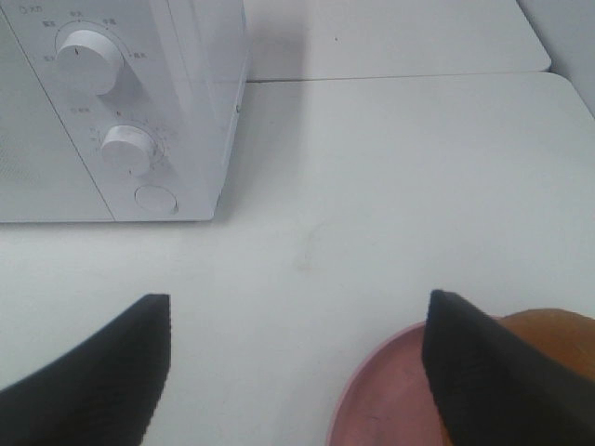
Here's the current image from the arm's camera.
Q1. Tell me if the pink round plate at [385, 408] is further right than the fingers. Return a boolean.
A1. True

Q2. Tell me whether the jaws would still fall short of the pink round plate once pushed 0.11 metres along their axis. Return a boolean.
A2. True

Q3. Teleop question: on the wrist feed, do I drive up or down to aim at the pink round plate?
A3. Down.

